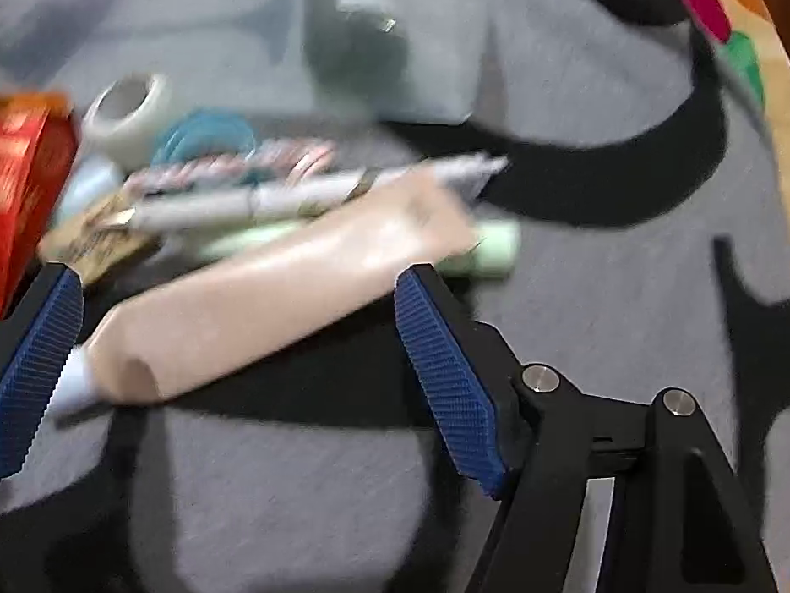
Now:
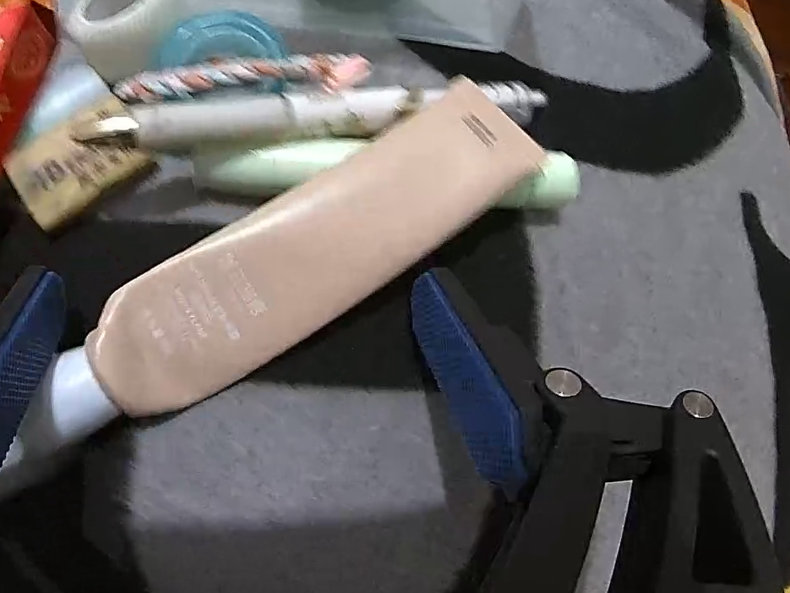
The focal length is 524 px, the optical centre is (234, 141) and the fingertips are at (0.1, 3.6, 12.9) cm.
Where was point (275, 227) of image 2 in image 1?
[234, 277]
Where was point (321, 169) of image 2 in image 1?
[278, 240]
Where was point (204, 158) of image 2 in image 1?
[189, 239]
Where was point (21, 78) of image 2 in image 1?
[45, 175]
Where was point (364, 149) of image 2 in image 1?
[316, 224]
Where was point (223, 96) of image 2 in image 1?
[198, 191]
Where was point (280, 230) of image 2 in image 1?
[238, 280]
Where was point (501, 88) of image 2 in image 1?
[460, 160]
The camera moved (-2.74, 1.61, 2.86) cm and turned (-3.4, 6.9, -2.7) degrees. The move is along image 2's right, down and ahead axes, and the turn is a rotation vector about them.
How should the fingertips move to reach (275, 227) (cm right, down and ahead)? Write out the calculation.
Match in image 1: (234, 277)
Lens distortion: small
Without the rotation = (234, 277) rotated by (3.4, -6.9, 2.7) degrees = (165, 244)
Shift in x = 165 − 275 = -110 px
Pixels from centre = 165 − 234 = -69 px
Depth = (focal length × move right − pixels from centre × move ahead) ÷ shift = (524 × (-2.74) − (-69) × 2.86) ÷ (-110) = (-1435.76 − (-197.34)) ÷ (-110) = -1238.42 ÷ (-110) = 11.3 cm
Right of the camera = (x − centre x) × depth ÷ focal length = (275 − 234) × 11.3 ÷ 524 = 0.9 cm
Down from the camera = (y − centre y) × depth ÷ focal length = (227 − 141) × 11.3 ÷ 524 = 1.9 cm
From the fingertips = (right, down, depth) − fingertips = (0.9, 1.9, 11.3) − (0.1, 3.6, 12.9) = (0.8, -1.7, -1.6) cm
Between the fingers? no
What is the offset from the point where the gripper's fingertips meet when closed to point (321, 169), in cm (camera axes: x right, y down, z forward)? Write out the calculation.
Match in image 1: (278, 240)
Lens distortion: small
Without the rotation = (278, 240) rotated by (3.4, -6.9, 2.7) degrees = (211, 208)
Shift in x = 211 − 321 = -110 px
Pixels from centre = 211 − 234 = -23 px
Depth = (focal length × move right − pixels from centre × move ahead) ÷ shift = (524 × (-2.74) − (-23) × 2.86) ÷ (-110) = (-1435.76 − (-65.78)) ÷ (-110) = -1369.98 ÷ (-110) = 12.5 cm
Right of the camera = (x − centre x) × depth ÷ focal length = (321 − 234) × 12.5 ÷ 524 = 2.1 cm
Down from the camera = (y − centre y) × depth ÷ focal length = (169 − 141) × 12.5 ÷ 524 = 0.7 cm
From the fingertips = (right, down, depth) − fingertips = (2.1, 0.7, 12.5) − (0.1, 3.6, 12.9) = (2.0, -2.9, -0.4) cm
Between the fingers? no
